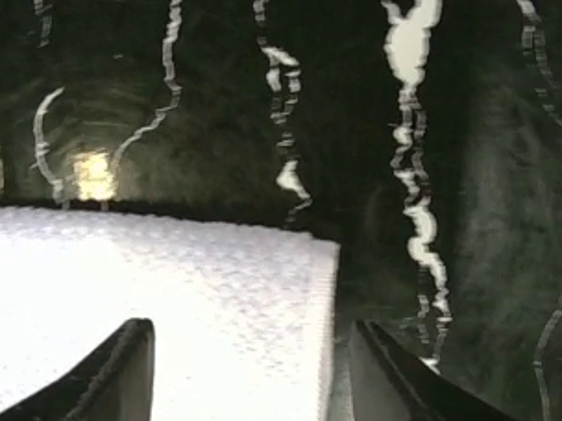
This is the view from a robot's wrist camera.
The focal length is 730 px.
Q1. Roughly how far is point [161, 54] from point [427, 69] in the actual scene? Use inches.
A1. 3.0

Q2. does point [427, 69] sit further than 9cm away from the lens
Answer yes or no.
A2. yes

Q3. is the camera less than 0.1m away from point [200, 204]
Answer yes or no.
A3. no

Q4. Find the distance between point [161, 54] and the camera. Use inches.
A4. 8.4

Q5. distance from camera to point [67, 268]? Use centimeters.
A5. 22.0

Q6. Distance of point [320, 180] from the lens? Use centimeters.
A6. 21.6

